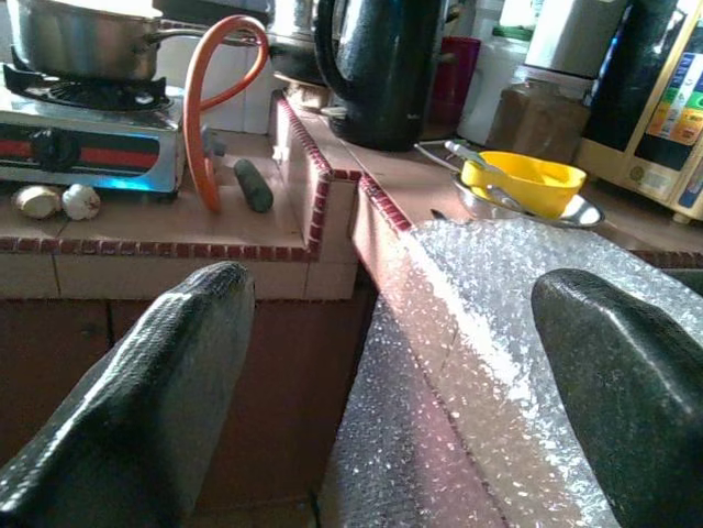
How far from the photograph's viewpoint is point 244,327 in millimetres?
95

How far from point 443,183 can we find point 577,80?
285 mm

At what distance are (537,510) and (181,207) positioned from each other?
527mm

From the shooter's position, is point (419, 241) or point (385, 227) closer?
point (419, 241)

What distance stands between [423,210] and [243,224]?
248 mm

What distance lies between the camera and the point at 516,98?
2.215ft

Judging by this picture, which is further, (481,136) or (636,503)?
(481,136)

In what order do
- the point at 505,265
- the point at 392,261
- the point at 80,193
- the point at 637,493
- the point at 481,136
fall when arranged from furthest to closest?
1. the point at 481,136
2. the point at 80,193
3. the point at 392,261
4. the point at 505,265
5. the point at 637,493

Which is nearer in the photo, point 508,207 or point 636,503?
point 636,503

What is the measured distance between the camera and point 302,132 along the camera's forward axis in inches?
25.87

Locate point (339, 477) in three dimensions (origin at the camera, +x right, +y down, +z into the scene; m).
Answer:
(-0.013, 0.247, 0.485)

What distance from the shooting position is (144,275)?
0.505m

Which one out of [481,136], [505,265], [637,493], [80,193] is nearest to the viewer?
[637,493]

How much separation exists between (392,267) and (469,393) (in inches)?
6.14

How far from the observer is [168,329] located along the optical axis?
0.067 m

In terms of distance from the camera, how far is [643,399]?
0.215 ft

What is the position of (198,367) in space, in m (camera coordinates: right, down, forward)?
(-0.024, 0.018, 0.069)

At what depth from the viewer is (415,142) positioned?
664mm

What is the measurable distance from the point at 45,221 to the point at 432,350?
1.492 ft

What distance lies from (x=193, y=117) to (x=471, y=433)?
0.410 meters

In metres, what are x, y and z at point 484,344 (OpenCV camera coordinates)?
(0.079, 0.053, 0.260)

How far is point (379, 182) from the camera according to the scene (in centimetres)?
50.4

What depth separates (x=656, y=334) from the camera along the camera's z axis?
0.069 m
